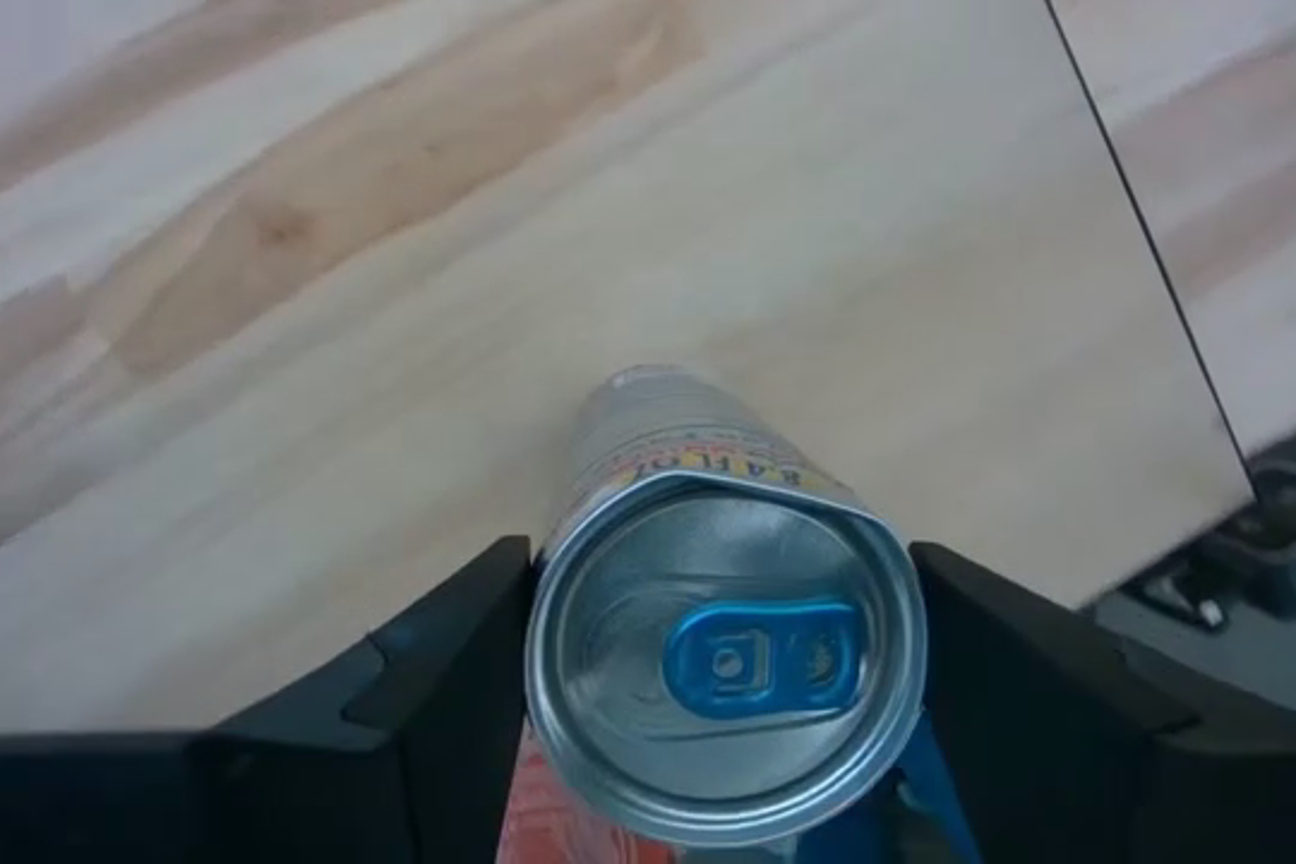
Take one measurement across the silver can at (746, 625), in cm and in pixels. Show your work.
True size ≈ 4.9 cm
Endpoints: (543, 570), (923, 673)
Apparent size = √((923 − 543)² + (673 − 570)²) = 394 px
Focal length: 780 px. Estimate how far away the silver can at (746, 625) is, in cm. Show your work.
Depth = focal length × true size / apparent size = 780 × 4.9 / 394 = 9.7 cm
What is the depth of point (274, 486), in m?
0.218
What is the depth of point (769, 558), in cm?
9.9
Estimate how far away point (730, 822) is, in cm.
10.0
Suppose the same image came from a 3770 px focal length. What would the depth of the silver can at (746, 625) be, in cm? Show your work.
Depth = focal length × true size / apparent size = 3770 × 4.9 / 394 = 46.9 cm
